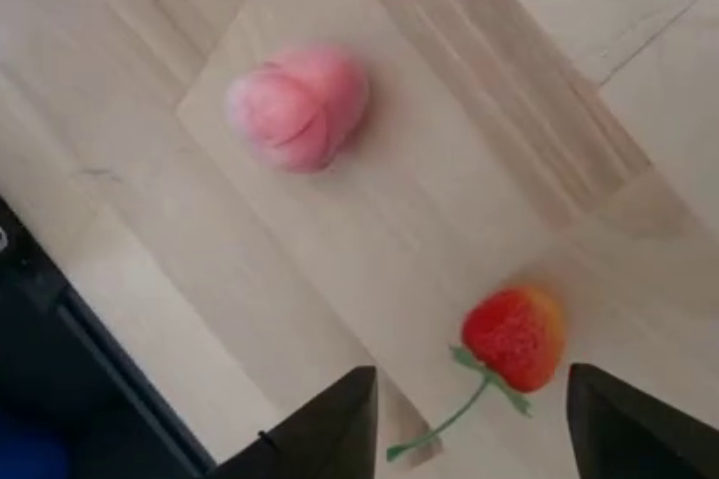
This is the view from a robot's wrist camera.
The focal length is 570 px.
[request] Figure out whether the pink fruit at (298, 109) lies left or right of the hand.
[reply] left
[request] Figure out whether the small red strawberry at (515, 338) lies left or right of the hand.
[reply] right
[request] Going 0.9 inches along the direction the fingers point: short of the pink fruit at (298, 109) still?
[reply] yes
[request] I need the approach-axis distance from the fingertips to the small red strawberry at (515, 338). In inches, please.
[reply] 1 inch
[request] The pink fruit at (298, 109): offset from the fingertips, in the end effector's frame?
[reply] left: 1.5 inches; up: 1.9 inches; forward: 1.5 inches
